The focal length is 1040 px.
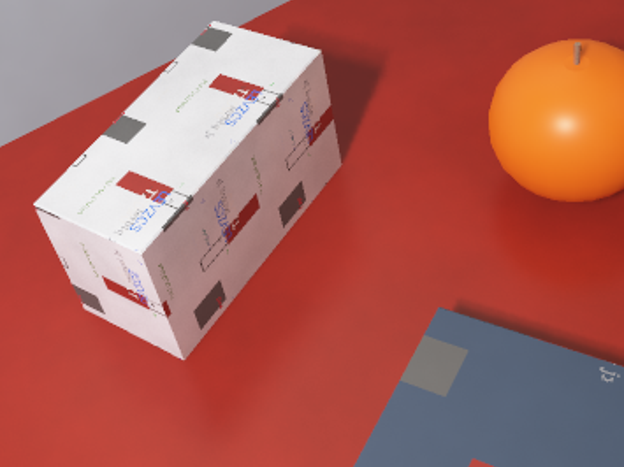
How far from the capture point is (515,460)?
15.18 inches

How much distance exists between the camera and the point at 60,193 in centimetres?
43.1

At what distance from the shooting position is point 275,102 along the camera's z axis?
45.0 cm

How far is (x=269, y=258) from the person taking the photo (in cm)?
49.1

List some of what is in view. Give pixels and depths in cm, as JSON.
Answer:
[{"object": "box", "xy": [194, 185], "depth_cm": 42.3}]

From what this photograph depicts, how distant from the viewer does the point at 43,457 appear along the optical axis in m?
0.436

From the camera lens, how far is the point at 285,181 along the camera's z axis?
481mm
